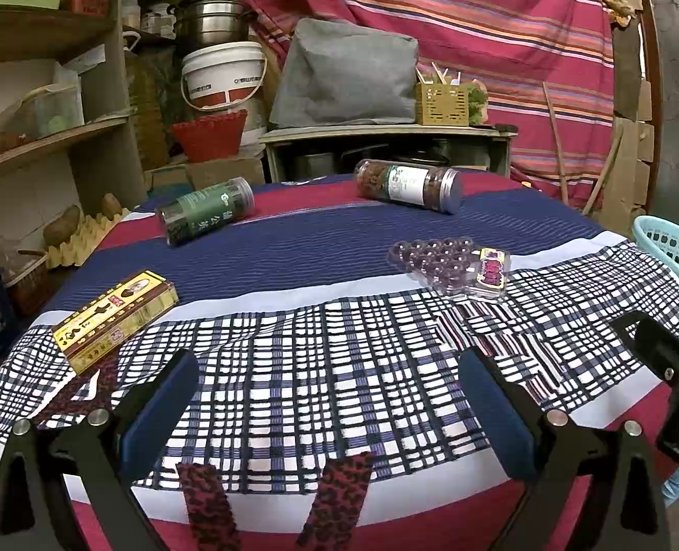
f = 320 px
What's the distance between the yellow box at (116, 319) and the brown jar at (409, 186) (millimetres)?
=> Roughly 358 mm.
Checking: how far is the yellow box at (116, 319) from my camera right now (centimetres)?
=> It's roughly 20.8 cm from the lens.
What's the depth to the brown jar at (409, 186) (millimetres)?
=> That's 391 mm.
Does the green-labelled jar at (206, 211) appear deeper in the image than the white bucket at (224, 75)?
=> no
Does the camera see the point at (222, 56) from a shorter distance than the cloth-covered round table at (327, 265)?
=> no
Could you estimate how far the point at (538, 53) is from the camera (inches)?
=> The depth is 38.1 in.
